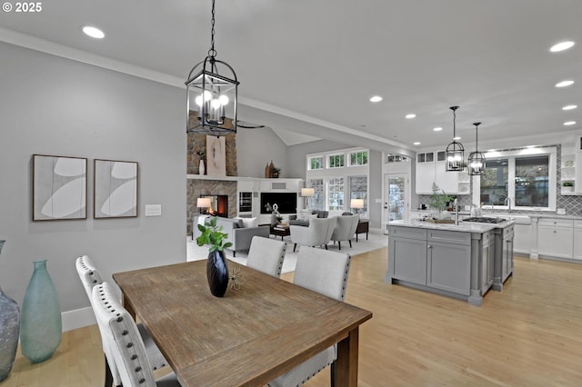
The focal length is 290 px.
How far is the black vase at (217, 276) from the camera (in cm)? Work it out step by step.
Edges: (214, 249), (220, 297)
Actual size ≈ 26.9 cm
Apparent size = sqrt((220 - 214)^2 + (297 - 249)^2) = 48 px
Depth = focal length * actual size / apparent size = 290 * 26.9 / 48 = 162.5 cm
